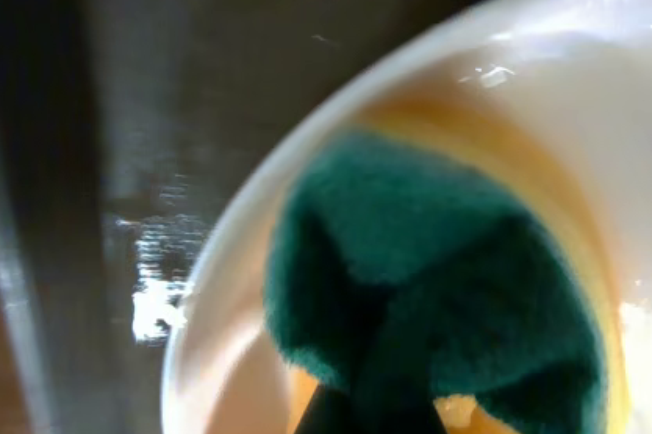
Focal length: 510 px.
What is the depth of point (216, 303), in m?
0.107
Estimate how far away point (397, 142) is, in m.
0.087
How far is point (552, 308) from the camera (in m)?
0.090
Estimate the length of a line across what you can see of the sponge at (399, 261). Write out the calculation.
True size ≈ 6.5 cm
Edge pixels: (276, 232), (612, 313)
Size in the image = sqrt((612 - 276)^2 + (313 - 232)^2) = 346 px
